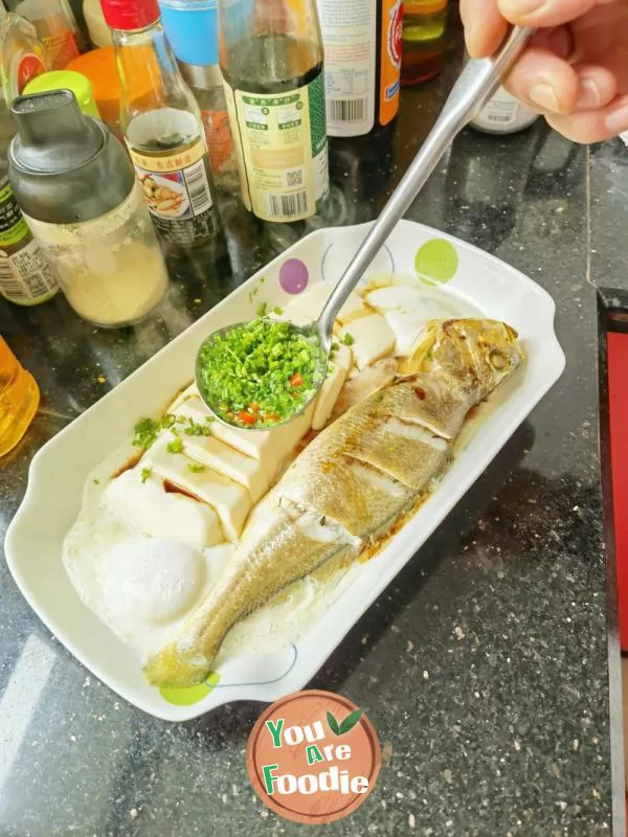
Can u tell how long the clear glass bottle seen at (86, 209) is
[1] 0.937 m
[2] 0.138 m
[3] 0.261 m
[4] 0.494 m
2
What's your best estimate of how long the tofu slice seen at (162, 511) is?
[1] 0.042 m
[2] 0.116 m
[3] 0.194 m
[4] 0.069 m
4
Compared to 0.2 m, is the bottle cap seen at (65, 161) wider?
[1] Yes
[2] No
2
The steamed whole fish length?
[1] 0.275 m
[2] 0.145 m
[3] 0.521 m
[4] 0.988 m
1
